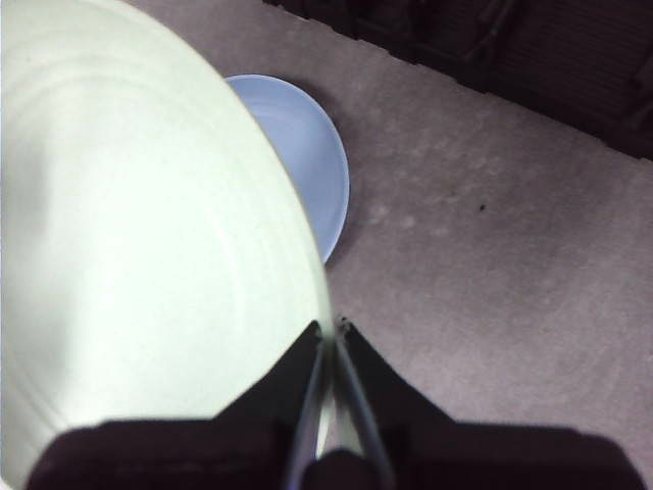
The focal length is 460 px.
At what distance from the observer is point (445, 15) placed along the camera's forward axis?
355 millimetres

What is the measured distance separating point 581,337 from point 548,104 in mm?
162

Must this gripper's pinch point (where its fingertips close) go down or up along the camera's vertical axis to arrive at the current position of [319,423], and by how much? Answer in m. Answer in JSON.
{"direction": "down", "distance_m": 0.019}

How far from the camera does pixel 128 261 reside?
17.6 cm

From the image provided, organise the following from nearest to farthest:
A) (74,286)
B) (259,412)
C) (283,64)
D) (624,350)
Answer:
(259,412) < (74,286) < (624,350) < (283,64)

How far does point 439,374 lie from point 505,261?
0.097 meters

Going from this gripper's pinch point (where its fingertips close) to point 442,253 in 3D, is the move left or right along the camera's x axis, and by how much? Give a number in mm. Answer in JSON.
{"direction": "right", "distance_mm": 82}

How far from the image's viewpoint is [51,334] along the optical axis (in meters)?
0.190

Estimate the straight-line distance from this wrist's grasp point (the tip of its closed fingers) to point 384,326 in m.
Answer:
0.236

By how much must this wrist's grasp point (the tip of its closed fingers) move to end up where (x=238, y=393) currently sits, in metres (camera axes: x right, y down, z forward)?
(-0.034, 0.027, 0.029)

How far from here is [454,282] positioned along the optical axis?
0.347 metres

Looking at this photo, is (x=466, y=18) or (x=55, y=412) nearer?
(x=55, y=412)

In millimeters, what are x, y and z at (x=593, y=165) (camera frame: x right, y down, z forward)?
(179, -54, 320)

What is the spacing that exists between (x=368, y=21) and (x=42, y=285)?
0.970 feet

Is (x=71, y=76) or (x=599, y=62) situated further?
(x=599, y=62)

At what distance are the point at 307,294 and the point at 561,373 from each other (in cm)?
25.1

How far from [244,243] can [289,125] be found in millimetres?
260

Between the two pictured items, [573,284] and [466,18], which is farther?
[466,18]

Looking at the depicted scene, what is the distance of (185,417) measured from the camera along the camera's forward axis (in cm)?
17.2

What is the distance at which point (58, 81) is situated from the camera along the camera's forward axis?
0.164m

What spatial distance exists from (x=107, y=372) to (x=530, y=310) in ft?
0.888

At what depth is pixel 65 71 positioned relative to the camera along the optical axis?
6.39 inches

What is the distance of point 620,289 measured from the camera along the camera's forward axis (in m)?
0.310

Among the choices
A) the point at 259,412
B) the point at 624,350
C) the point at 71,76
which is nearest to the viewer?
the point at 259,412

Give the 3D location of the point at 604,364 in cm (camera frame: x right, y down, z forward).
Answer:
(18.1, 8.2, 31.1)

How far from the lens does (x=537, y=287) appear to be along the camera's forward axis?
32.7 cm

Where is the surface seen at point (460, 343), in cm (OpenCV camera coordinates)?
(9.4, 7.4, 34.3)
